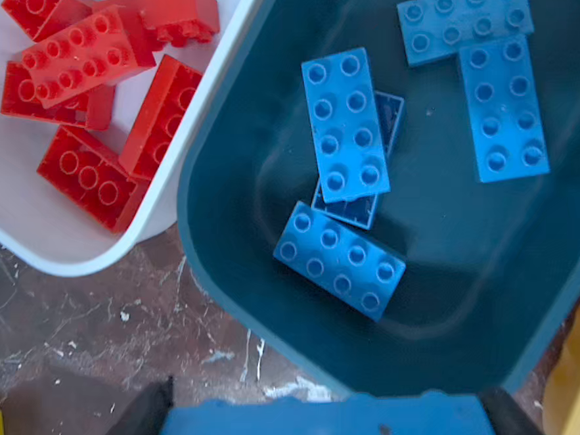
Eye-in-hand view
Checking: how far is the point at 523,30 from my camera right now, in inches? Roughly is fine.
8 inches

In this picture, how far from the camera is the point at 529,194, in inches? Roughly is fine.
9 inches

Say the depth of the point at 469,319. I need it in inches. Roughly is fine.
9 inches

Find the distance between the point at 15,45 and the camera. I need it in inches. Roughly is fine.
11 inches

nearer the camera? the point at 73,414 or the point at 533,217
the point at 533,217

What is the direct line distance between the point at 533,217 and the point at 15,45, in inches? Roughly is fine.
12 inches

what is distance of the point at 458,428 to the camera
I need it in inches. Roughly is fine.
3 inches

